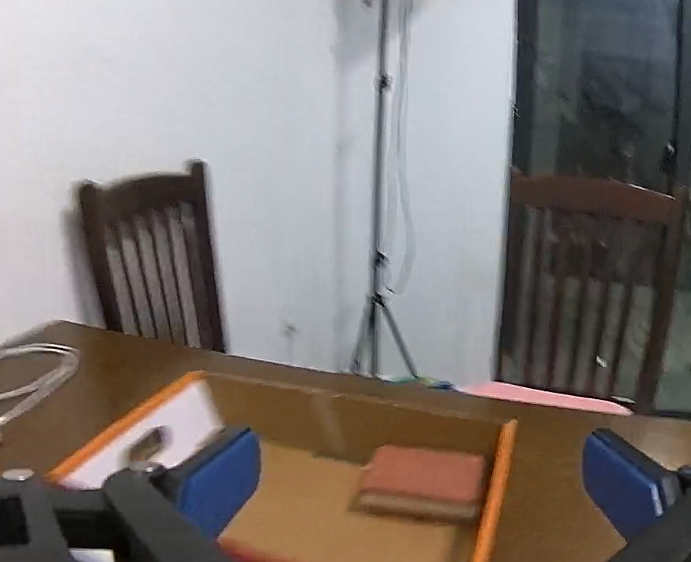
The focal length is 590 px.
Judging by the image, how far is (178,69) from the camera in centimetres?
118.3

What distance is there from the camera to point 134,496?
0.278 ft

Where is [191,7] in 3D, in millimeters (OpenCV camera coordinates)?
(-359, -606, 1180)

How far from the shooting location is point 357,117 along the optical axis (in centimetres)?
196.2

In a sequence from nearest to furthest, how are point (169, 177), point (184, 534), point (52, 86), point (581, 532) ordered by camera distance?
point (184, 534)
point (581, 532)
point (52, 86)
point (169, 177)

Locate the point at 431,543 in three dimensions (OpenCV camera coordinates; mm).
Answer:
(64, 207, 427)

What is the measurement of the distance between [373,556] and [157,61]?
105.3 centimetres

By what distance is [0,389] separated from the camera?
0.691 meters

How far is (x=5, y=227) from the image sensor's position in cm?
83.3

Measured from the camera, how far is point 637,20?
1652mm

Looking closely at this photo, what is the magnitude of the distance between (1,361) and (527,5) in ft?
5.902

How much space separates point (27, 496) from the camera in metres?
0.081

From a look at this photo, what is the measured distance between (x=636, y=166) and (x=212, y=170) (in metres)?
1.371

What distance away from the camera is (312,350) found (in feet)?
6.605

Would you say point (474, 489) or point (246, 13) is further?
point (246, 13)

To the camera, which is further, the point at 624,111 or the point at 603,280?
the point at 624,111

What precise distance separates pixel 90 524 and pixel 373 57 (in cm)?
196.9

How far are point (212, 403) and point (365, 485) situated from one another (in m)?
0.210

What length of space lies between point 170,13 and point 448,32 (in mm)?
997

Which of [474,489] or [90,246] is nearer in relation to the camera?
[474,489]

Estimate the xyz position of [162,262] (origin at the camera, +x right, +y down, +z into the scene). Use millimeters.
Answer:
(-374, -39, 1156)

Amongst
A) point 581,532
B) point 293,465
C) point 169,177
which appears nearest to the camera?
point 581,532

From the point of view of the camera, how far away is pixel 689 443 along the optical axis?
1.769ft
